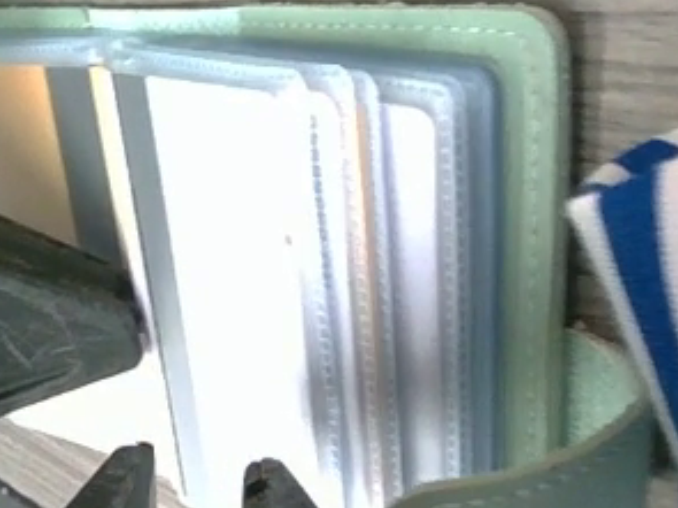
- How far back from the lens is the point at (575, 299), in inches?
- Around 5.3 in
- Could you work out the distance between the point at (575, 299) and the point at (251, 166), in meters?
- Around 0.051 m
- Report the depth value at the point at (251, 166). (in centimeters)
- Around 15.2 cm
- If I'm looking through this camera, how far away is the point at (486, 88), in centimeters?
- Around 12.7 cm
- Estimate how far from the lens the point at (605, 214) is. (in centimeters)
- Around 8.8 cm
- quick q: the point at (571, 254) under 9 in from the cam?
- Yes
